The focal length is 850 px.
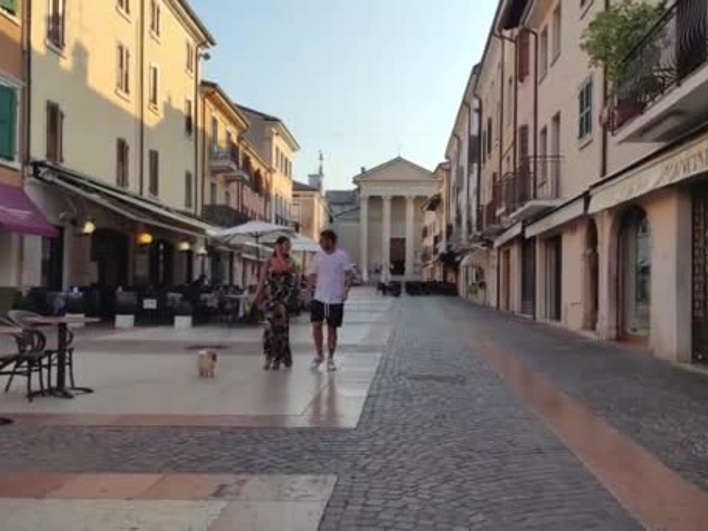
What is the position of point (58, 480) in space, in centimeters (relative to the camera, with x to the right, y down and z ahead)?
(-179, 130, 520)

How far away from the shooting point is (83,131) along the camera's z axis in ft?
74.0

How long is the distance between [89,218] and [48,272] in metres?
2.18

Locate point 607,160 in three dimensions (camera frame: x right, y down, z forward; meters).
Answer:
(4.75, -1.96, 15.88)

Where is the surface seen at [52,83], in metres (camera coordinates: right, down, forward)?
(-7.18, -4.34, 20.45)

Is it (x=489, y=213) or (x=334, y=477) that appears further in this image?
(x=489, y=213)

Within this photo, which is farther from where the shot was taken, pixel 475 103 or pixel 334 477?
pixel 475 103

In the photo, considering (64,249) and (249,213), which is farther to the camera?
(249,213)

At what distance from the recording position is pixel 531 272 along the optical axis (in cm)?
2647

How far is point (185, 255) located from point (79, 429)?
26.4m

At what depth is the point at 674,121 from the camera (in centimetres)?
1144

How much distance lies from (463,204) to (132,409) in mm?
44945

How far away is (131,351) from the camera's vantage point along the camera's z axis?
43.9 feet

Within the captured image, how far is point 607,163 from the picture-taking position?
1589cm

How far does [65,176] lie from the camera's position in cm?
2024

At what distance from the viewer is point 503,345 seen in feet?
50.3

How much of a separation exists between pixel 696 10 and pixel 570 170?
347 inches

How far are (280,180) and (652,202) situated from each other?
53.1 m

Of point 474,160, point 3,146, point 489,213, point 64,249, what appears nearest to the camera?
point 3,146

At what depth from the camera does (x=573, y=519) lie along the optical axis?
4.48 metres

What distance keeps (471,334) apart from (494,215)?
1394 centimetres

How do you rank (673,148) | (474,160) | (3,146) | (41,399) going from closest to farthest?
(41,399)
(673,148)
(3,146)
(474,160)

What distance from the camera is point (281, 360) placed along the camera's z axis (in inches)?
431
